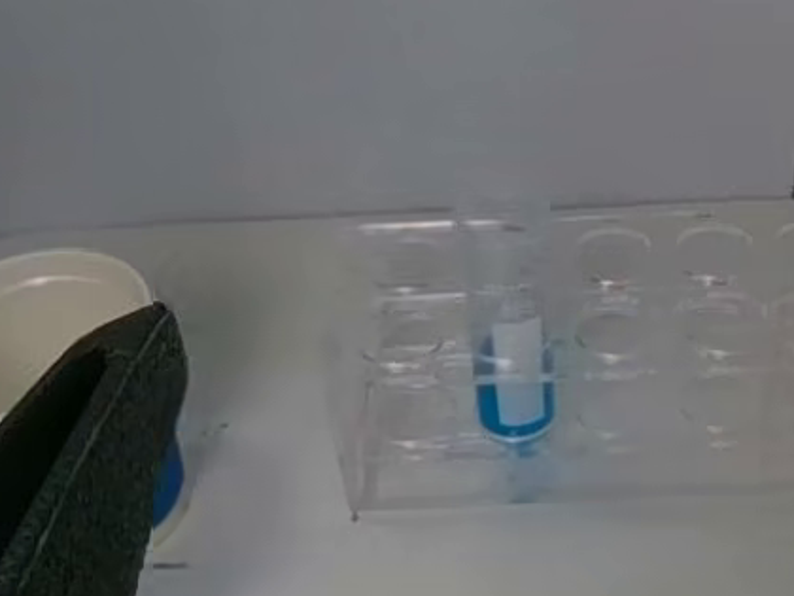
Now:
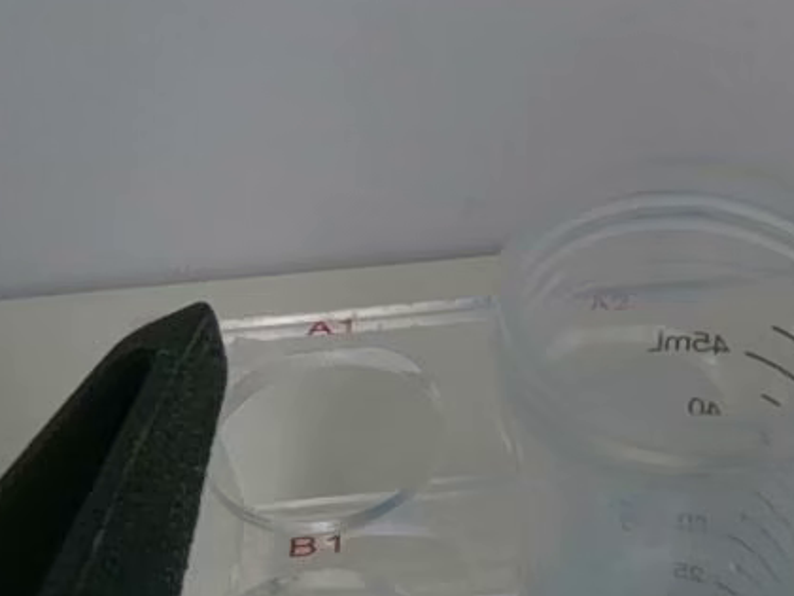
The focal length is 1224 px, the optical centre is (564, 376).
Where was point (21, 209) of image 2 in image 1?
[270, 172]
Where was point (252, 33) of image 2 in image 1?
[387, 97]
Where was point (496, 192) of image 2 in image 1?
[499, 176]
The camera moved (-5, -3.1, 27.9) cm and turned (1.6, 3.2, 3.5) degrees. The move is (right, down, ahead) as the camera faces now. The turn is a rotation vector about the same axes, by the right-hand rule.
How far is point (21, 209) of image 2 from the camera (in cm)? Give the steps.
Same point in image 1: (270, 172)
Lens distortion: small
Without the rotation = (270, 172) rotated by (-1.6, -3.2, -3.5) degrees = (187, 225)
Disparity in x = 187 - 21 = 166 px
Pixels from centre = 187 - 564 = -377 px
Depth = (focal length * move right - pixels from centre * move ahead) / disparity = (1224 * (-5) - (-377) * 27.9) / 166 = (-6120 - (-10518.3)) / 166 = 4398.3 / 166 = 26.5 cm
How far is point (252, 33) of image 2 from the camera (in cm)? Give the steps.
Same point in image 1: (387, 97)
Lens distortion: small
Without the rotation = (387, 97) rotated by (-1.6, -3.2, -3.5) degrees = (302, 144)
Disparity in y = 144 - 33 = 111 px
Pixels from centre = 144 - 376 = -232 px
Depth = (focal length * move down - pixels from centre * move ahead) / disparity = (1224 * (-3.1) - (-232) * 27.9) / 111 = (-3794.4 - (-6472.8)) / 111 = 2678.4 / 111 = 24.1 cm
